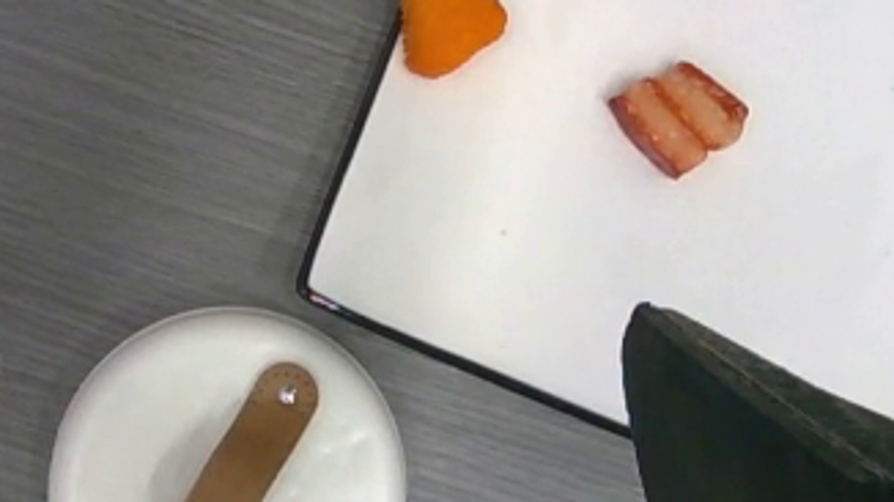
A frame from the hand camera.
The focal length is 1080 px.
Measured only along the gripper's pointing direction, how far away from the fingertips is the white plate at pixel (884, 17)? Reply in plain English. Close to 0.197 m.
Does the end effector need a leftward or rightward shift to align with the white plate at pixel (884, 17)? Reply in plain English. Right, that's it.
